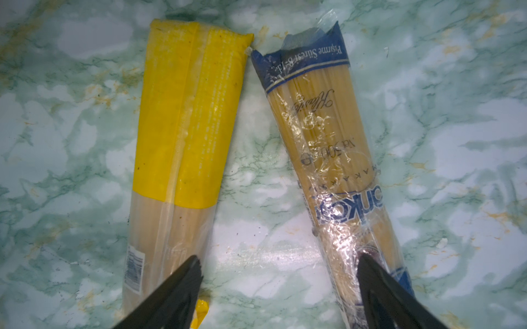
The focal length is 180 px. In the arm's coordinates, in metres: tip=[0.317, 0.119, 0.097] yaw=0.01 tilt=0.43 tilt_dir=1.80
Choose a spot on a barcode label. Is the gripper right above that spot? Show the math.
Barcode label: pixel (134, 255)
Spot straight below the gripper: (283, 210)
Error right in the picture ≈ -0.131 m
Error up in the picture ≈ -0.032 m
Picture right, in the arm's axes = (cos(yaw), sin(yaw)) = (cos(0.01), sin(0.01)) = (1.000, 0.010)
Picture up, in the arm's axes = (-sin(yaw), cos(yaw)) = (-0.010, 1.000)
Move = error right × picture right + error up × picture up = -0.131 × (1.000, 0.010) + (-0.032) × (-0.010, 1.000) = (-0.131, -0.033) m
Target = tip + move = (0.317, 0.119) + (-0.131, -0.033) = (0.186, 0.086) m
Distance to move = √((-0.131)² + (-0.033)²) = 0.135 m
Lined up (within 0.02 m)? 0.135 ≥ 0.02, so no
